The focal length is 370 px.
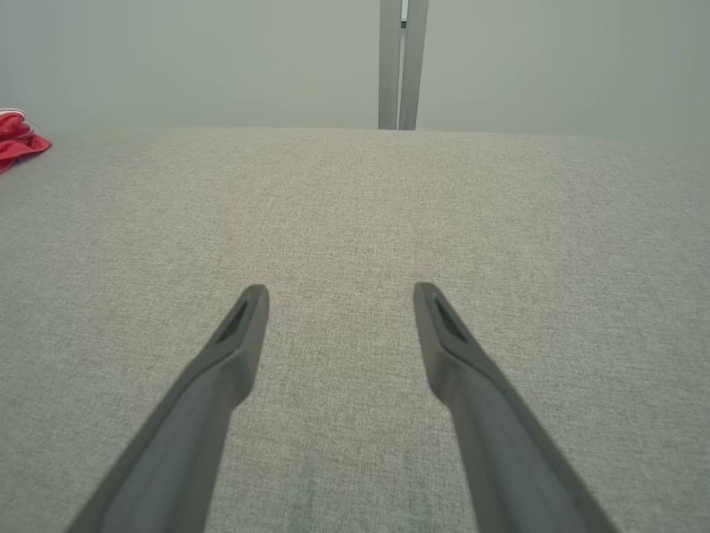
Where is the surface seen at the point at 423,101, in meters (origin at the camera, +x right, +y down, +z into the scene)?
(0.128, -0.311, 0.693)

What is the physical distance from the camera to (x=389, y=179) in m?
0.33

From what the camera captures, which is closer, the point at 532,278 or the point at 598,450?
the point at 598,450

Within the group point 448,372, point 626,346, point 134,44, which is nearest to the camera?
point 448,372

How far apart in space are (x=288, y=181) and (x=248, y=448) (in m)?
0.23

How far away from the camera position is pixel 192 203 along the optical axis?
31.1 centimetres

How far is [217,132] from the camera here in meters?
0.44

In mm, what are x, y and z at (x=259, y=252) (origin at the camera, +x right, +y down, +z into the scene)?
(-70, -10, 263)

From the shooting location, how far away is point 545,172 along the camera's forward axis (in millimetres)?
348

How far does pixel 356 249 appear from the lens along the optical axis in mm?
264

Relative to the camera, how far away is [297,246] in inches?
10.51

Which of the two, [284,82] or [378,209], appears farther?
[284,82]

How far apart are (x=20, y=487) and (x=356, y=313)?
0.20 meters

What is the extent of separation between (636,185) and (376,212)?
0.23 meters

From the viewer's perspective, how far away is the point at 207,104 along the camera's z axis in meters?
0.74

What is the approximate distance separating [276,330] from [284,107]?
0.63m

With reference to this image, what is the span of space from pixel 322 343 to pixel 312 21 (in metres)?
0.62

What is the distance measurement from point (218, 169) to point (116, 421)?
251 mm

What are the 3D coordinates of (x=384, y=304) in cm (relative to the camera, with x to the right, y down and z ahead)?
(1.8, 2.4, 23.0)

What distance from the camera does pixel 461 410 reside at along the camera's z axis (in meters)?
0.08

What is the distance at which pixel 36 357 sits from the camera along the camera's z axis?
209mm

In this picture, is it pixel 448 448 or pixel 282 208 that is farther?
pixel 282 208

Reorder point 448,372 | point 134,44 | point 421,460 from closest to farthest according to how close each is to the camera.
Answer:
point 448,372
point 421,460
point 134,44
